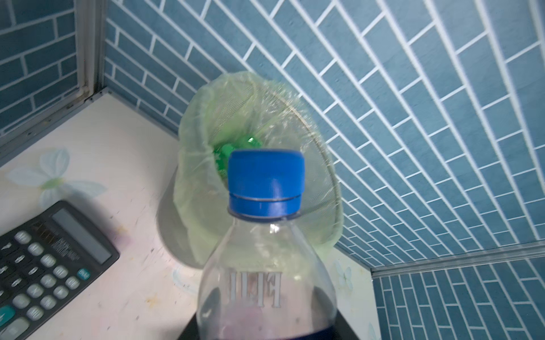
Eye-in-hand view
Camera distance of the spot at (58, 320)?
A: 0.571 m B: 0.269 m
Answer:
B
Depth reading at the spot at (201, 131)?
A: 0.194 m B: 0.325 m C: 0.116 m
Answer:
A
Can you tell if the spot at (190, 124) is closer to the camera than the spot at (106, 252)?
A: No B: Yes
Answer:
B
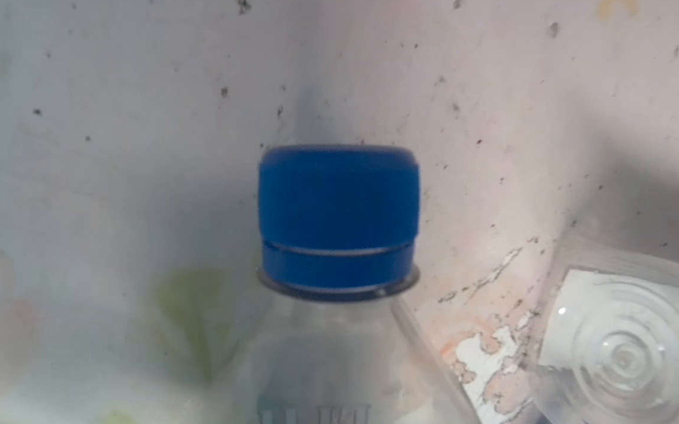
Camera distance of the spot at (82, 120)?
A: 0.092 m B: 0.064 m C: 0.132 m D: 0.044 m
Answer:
A
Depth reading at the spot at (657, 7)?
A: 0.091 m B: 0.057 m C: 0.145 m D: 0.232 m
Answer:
C
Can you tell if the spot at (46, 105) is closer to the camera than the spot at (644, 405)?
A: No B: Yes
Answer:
B
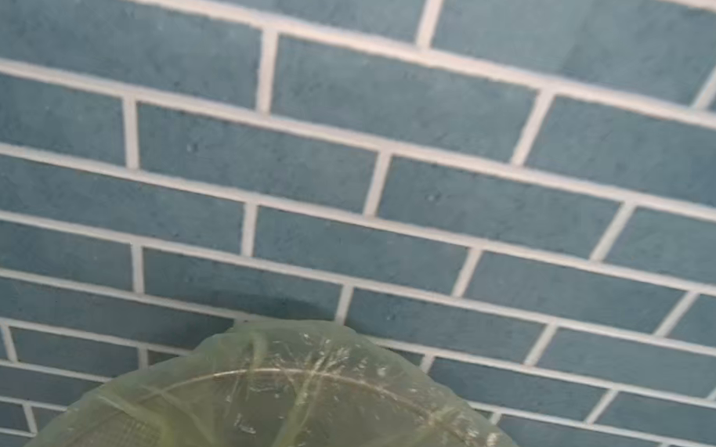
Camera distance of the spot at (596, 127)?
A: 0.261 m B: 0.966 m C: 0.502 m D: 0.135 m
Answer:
A
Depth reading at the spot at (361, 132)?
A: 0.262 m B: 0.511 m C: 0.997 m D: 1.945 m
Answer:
A
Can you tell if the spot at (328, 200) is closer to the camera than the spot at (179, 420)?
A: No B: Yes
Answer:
A
